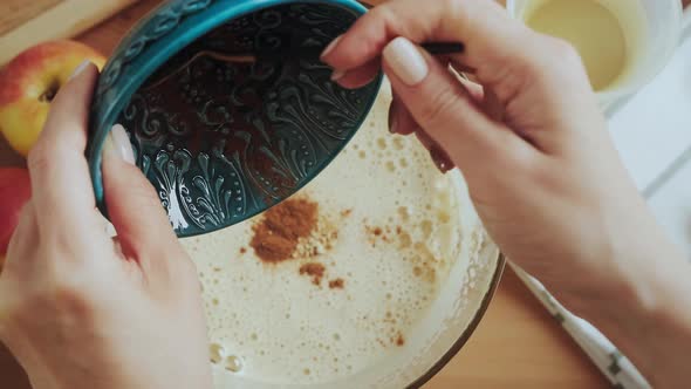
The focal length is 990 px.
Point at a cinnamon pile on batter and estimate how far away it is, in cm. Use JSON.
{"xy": [284, 230], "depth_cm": 45.7}
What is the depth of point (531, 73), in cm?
33.7
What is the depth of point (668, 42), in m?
0.449
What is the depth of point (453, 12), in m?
0.338
